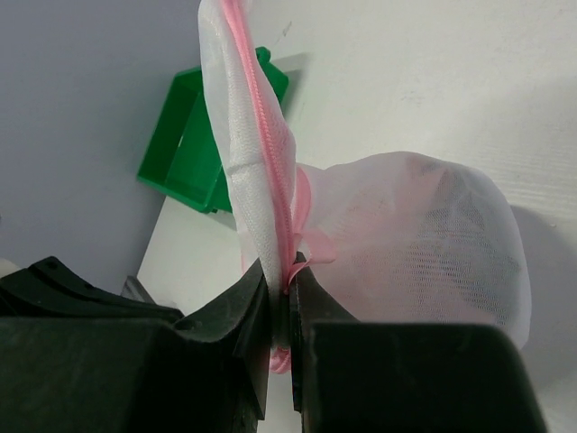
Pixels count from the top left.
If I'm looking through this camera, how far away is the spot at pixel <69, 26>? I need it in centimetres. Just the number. 64
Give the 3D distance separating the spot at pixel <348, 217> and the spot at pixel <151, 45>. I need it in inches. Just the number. 29
